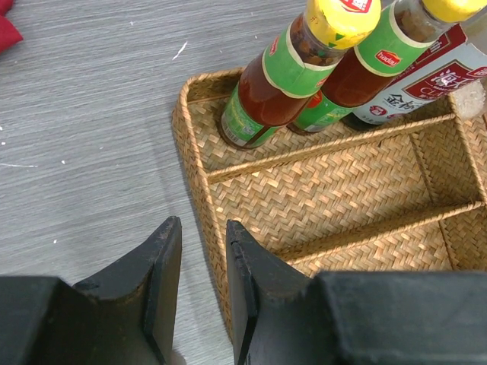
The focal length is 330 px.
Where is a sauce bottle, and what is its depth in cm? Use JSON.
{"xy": [284, 75], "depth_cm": 19.1}
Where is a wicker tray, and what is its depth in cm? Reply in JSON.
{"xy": [351, 201], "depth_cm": 34.0}
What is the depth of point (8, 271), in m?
0.285
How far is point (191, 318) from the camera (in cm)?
30.3
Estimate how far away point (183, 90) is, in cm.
26.5
